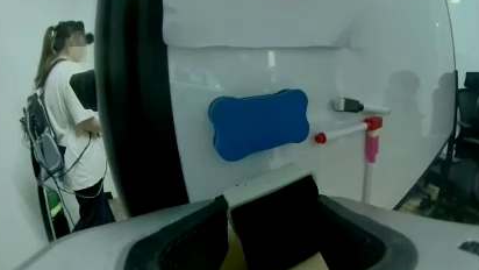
**How broad is the blue eraser @ (250, 125)? Round it.**
4 centimetres

